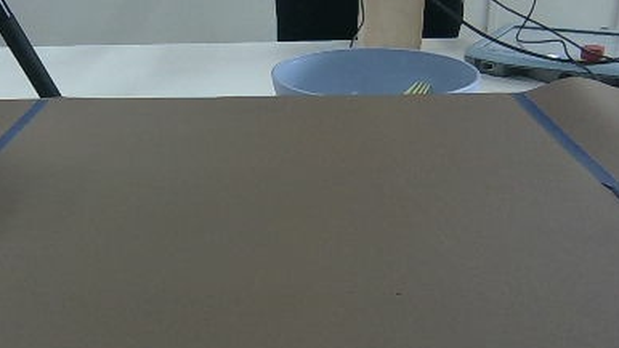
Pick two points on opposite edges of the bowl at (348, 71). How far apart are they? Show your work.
Physical size ≈ 19.6 cm
Opposite edges: (273, 73), (475, 69)
Apparent size = √((475 − 273)² + (73 − 69)²) = 202 px
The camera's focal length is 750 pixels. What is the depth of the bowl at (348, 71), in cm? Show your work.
Depth = focal length × physical size / apparent size = 750 × 19.6 / 202 = 72.8 cm
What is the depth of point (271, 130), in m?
0.550
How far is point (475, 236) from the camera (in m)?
0.390
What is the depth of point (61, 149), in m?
0.528
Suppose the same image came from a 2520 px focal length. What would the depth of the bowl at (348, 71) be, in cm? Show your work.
Depth = focal length × physical size / apparent size = 2520 × 19.6 / 202 = 244.5 cm
